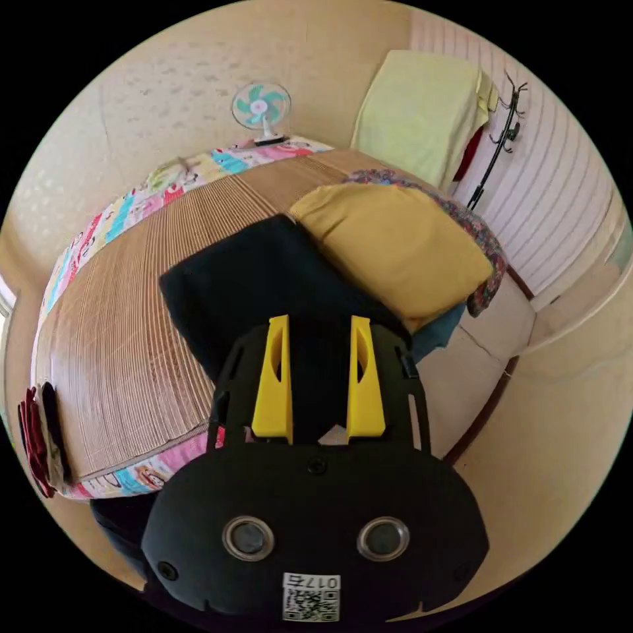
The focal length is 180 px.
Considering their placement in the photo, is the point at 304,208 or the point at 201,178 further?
the point at 201,178

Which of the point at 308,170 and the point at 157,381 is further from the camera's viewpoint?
the point at 308,170

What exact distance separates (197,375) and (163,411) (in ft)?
0.315

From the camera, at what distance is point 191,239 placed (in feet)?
1.337

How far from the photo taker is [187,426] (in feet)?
0.731

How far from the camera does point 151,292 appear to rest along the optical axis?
32.7cm

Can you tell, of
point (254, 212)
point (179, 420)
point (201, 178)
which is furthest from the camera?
point (201, 178)

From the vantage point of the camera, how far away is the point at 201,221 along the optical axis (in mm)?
445

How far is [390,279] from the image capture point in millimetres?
213

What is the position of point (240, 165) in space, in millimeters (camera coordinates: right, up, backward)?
(-363, 789, -670)

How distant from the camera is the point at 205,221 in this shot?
0.445 meters

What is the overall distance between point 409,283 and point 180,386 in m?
0.372

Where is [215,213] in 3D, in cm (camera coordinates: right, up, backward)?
(-30.0, 34.1, -46.1)

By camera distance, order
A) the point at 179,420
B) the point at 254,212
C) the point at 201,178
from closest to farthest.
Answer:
the point at 179,420, the point at 254,212, the point at 201,178

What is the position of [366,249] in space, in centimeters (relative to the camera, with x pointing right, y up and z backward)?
(7.3, 10.2, -23.5)

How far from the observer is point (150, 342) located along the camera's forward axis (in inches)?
10.87

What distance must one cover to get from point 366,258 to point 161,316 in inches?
15.50

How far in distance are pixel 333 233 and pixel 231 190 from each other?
550 millimetres

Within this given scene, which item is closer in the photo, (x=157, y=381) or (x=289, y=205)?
(x=157, y=381)

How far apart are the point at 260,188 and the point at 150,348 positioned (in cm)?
59.1

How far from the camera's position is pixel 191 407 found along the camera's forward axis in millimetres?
236

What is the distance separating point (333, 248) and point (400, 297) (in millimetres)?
119

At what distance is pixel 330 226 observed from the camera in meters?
0.264
